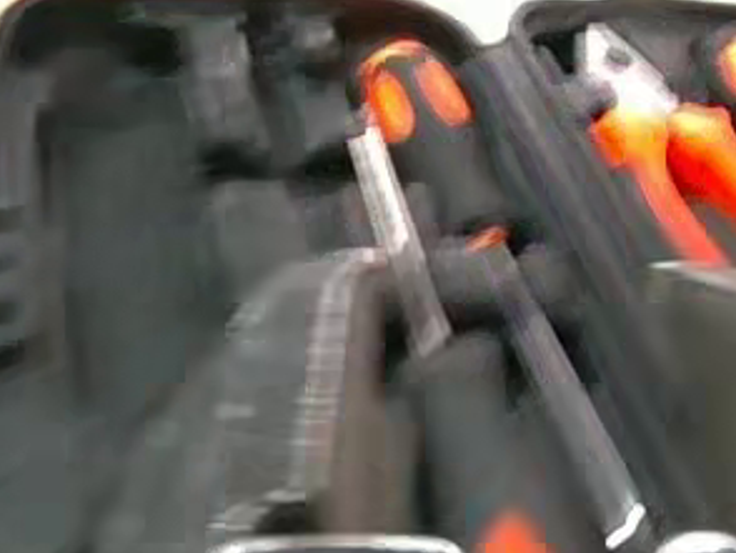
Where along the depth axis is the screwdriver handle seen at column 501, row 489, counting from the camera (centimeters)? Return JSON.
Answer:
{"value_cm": 18.7}
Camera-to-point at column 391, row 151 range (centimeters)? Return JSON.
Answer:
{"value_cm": 26.9}
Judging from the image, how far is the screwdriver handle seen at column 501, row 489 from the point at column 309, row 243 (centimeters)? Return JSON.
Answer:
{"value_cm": 7.8}
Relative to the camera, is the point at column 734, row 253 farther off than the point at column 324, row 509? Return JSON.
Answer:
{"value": true}
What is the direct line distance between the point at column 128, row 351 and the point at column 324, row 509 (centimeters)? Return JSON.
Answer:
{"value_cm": 15.8}
